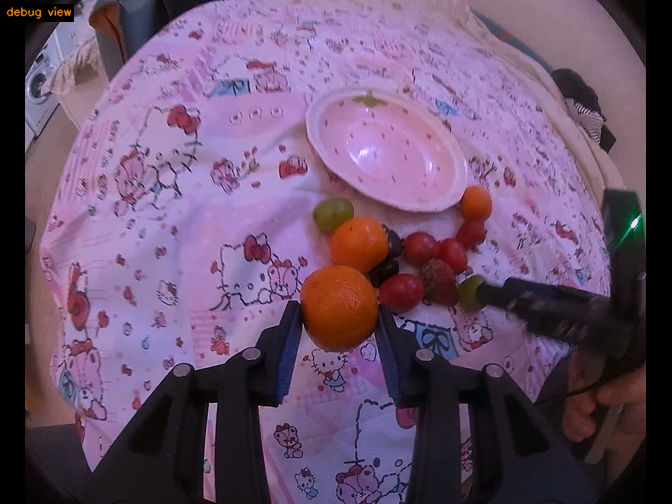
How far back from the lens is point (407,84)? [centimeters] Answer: approximately 30.1 centimetres
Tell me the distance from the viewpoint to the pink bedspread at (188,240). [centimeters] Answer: approximately 15.4 centimetres
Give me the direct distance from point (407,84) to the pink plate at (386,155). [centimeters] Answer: approximately 16.8 centimetres
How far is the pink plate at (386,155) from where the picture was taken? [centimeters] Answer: approximately 25.8 centimetres
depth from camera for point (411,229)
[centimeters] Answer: approximately 22.3 centimetres
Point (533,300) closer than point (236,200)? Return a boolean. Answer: true
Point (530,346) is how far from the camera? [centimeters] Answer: approximately 17.7 centimetres
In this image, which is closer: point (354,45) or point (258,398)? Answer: point (258,398)
